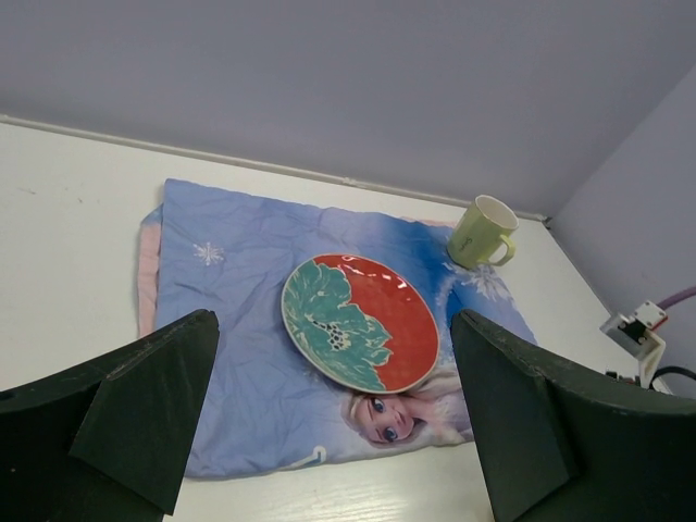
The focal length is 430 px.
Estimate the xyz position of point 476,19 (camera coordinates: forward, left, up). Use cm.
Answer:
(64.1, -19.1, 37.7)

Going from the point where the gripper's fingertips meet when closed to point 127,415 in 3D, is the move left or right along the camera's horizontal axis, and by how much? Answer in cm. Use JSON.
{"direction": "left", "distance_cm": 4.2}

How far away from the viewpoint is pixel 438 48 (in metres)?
0.663

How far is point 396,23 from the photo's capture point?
0.620 m

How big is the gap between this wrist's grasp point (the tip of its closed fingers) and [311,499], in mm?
316

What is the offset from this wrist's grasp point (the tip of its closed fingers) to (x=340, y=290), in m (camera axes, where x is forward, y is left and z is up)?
(0.428, 0.008, -0.016)

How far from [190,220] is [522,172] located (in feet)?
2.275

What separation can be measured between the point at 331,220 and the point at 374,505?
41.3cm

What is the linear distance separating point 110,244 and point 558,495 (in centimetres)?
53.5

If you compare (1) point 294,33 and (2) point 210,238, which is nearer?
(2) point 210,238

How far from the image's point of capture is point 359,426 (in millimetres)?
450

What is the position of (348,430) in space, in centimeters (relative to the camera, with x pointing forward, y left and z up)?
(44.4, 0.3, -17.0)

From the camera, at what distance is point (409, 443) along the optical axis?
0.459 meters

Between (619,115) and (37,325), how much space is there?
3.340 feet

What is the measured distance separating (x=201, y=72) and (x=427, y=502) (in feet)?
2.059

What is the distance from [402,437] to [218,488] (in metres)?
0.196

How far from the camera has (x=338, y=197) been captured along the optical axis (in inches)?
29.53

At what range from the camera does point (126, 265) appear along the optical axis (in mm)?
487

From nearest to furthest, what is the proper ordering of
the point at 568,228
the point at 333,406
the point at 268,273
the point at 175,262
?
the point at 333,406, the point at 175,262, the point at 268,273, the point at 568,228

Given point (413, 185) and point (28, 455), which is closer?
point (28, 455)

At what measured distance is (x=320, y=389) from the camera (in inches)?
18.29

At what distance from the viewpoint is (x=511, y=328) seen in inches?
26.30

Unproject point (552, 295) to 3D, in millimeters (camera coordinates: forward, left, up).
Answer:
(795, -379, -52)

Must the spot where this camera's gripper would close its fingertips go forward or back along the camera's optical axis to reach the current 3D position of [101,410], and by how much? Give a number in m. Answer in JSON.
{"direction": "back", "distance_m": 0.068}

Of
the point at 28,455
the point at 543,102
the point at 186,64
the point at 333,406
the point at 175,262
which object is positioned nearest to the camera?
the point at 28,455

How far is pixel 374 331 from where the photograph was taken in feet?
1.811
